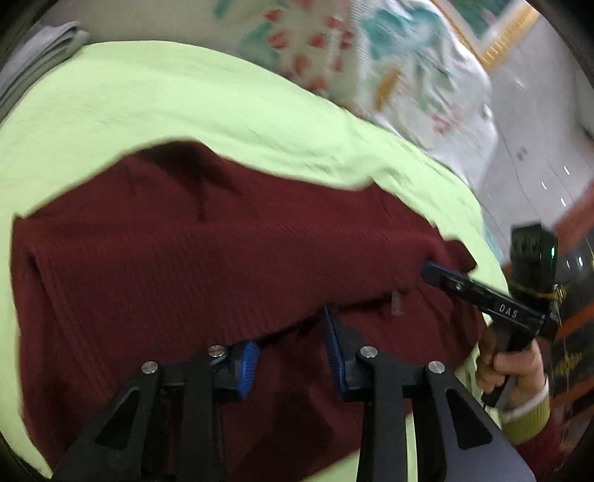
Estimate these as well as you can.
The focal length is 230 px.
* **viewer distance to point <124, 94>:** 6.3 in
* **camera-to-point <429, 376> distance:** 2.3 in
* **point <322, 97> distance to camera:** 15.0 in
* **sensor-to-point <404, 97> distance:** 15.8 in
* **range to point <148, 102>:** 6.9 in
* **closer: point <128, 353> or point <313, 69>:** point <128, 353>
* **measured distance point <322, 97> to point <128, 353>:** 19.0 in
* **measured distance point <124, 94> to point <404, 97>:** 21.3 in
